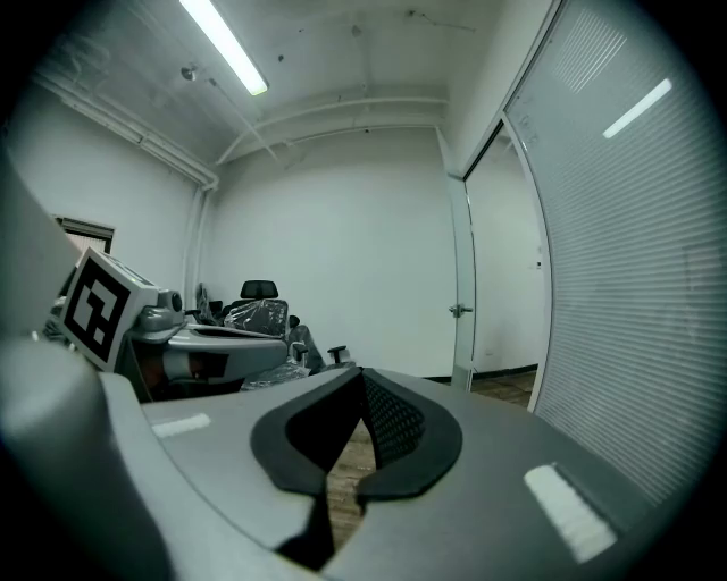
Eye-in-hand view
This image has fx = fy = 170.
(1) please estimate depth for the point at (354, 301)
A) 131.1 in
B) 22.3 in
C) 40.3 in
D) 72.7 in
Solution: D) 72.7 in
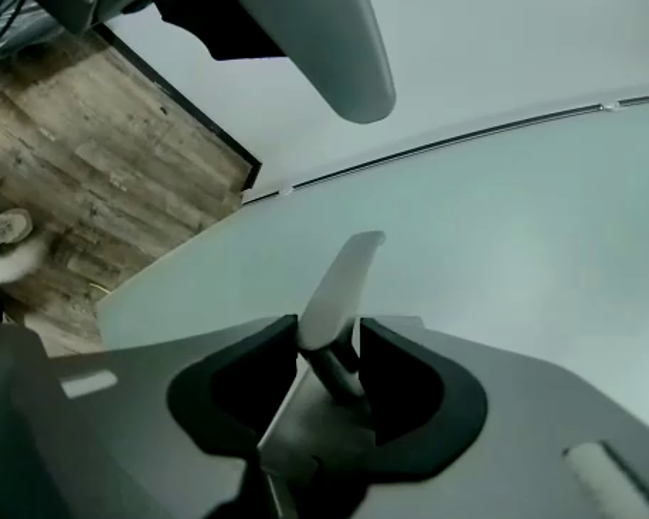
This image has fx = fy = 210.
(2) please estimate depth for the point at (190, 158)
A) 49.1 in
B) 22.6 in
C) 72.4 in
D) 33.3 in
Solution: D) 33.3 in
